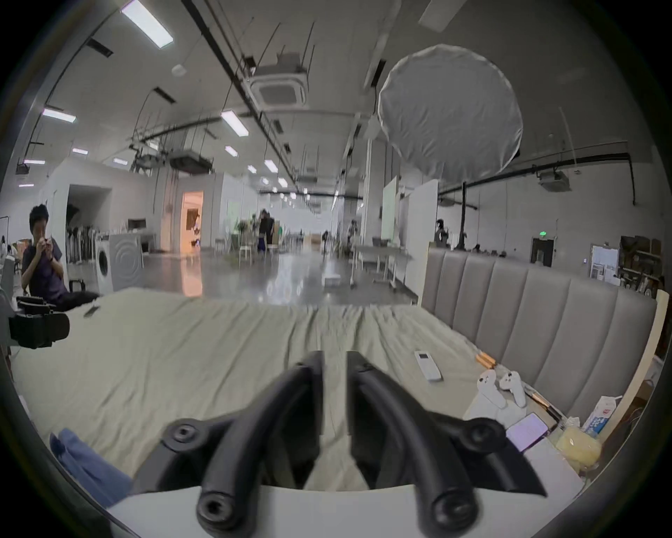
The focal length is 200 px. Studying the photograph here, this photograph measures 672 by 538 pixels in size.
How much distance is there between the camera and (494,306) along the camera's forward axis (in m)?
0.56

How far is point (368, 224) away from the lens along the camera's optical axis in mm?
5787

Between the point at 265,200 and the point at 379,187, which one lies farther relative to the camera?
the point at 265,200

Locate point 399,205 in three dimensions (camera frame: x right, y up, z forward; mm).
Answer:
(1371, 1369, 4009)

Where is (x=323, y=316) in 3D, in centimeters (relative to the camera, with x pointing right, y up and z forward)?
(-5.7, -21.7, 90.6)

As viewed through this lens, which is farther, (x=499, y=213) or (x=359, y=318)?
(x=499, y=213)

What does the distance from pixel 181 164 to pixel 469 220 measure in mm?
11767

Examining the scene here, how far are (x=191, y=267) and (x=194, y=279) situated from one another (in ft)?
3.92

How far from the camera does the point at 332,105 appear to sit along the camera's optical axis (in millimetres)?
4595

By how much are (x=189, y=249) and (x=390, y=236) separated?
6.82m

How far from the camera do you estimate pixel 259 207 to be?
700.7cm

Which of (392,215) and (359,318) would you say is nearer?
(359,318)

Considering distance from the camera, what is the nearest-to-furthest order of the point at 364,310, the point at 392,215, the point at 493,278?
1. the point at 493,278
2. the point at 364,310
3. the point at 392,215

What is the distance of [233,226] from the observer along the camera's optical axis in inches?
267.00

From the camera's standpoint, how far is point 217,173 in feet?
19.01

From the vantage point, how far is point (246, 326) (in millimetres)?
722

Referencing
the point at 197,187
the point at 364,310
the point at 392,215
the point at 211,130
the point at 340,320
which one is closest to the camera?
the point at 340,320

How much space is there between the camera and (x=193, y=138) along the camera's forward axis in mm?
4700

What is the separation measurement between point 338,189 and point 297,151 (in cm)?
227.8

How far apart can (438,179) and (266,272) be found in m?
3.76

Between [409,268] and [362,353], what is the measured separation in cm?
296.3

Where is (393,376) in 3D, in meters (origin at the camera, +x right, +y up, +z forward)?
(0.163, -0.303, 0.494)

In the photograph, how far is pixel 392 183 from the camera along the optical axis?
3.94 meters
